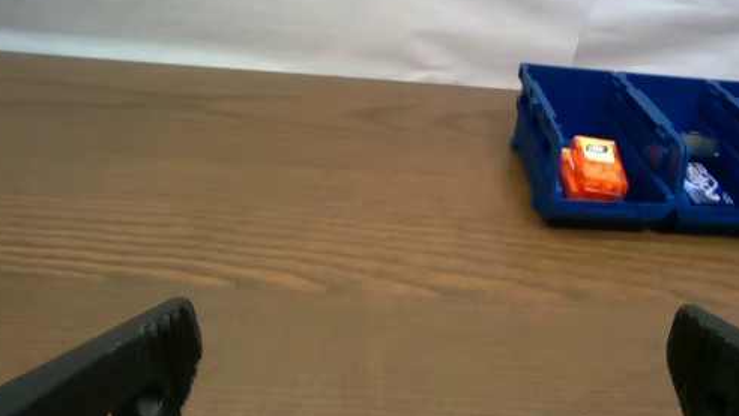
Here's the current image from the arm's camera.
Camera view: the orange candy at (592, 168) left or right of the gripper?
right
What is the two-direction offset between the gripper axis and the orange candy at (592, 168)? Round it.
12 centimetres to the right, 11 centimetres down
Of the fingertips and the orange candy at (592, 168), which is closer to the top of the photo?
the orange candy at (592, 168)
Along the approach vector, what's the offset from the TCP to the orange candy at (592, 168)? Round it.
28 centimetres
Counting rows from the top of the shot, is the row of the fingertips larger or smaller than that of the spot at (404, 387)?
smaller
